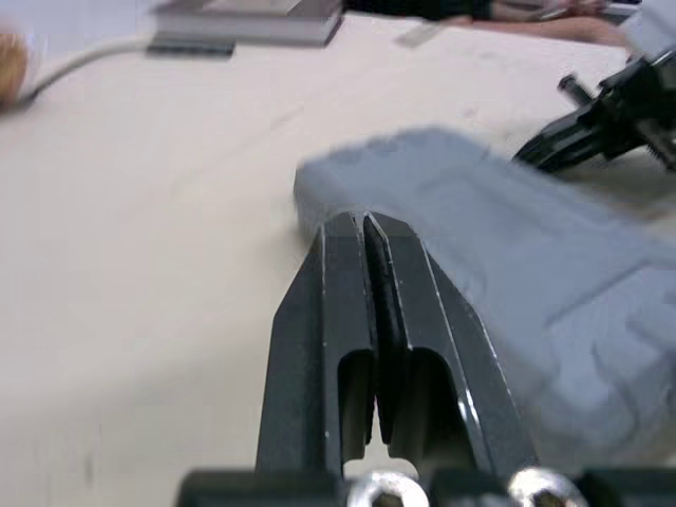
Prompt: Would you say the surface at column 393, row 302 is behind the surface at column 485, row 170, depth-wise, from the camera's view? Return a boolean.
Response: False

Prompt: Estimate how far the surface at column 456, row 188 lies from the surface at column 485, row 170 in the physical scene.
Response: ~2.8 centimetres

Prompt: I want to know how far the surface at column 590, row 421 is from the camera.
Response: ~12.7 centimetres

Prompt: How far does the camera sit from the surface at column 456, row 188?
Response: ~22.5 centimetres

Prompt: Which is nearer to us in this shot, the surface at column 632, row 442 or the surface at column 365, row 168?
Response: The surface at column 632, row 442

Prompt: distance camera the surface at column 342, row 315
Response: ~6.1 centimetres

